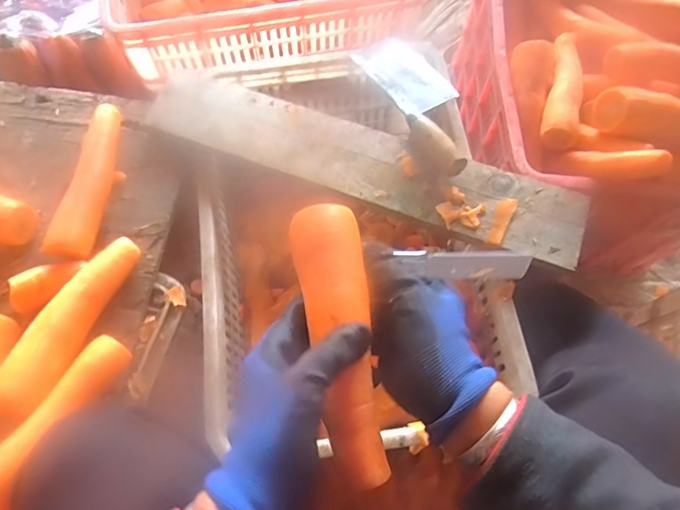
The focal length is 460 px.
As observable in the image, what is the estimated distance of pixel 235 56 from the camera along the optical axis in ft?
2.508

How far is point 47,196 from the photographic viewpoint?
1.895ft

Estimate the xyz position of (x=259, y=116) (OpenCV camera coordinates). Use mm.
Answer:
(-104, -178, 595)

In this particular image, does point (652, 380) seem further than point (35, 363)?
No

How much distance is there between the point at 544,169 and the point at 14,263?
0.668 m

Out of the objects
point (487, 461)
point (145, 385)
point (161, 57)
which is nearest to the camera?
point (487, 461)

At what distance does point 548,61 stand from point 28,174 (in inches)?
27.46

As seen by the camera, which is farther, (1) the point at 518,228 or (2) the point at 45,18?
(2) the point at 45,18

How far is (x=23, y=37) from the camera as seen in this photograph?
0.725 meters

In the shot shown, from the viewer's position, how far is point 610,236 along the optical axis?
2.208 ft

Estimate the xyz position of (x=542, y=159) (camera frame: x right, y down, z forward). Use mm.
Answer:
(265, -124, 603)

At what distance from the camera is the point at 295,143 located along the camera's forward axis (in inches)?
23.06

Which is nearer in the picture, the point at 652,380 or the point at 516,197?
the point at 652,380

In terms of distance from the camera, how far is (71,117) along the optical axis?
2.037 feet

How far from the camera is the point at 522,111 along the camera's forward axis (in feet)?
1.992

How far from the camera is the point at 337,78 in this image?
0.719 m

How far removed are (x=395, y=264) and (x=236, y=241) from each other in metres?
0.392

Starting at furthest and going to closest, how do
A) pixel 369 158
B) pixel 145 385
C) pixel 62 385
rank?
pixel 369 158 → pixel 145 385 → pixel 62 385

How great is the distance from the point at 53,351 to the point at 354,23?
644 millimetres

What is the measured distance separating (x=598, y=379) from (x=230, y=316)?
414 mm

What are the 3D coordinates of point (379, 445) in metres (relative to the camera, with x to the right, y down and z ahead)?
(0.027, 0.133, 0.324)

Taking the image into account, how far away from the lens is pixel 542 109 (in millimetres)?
608
